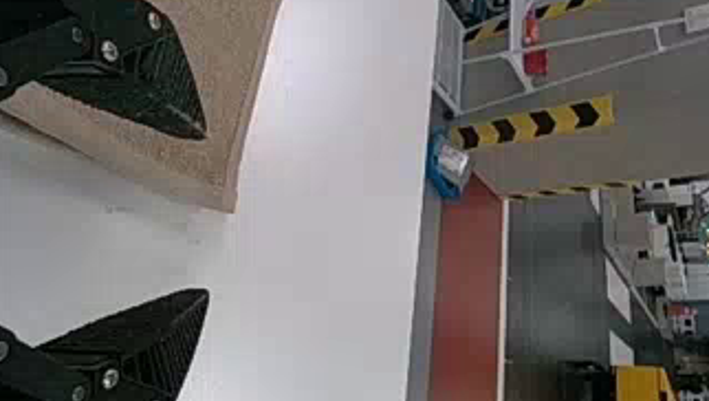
point (x=478, y=181) camera distance - 2.87 m
point (x=555, y=58) camera distance - 2.28 m
point (x=496, y=172) camera distance - 2.72 m
point (x=485, y=316) camera distance - 2.72 m
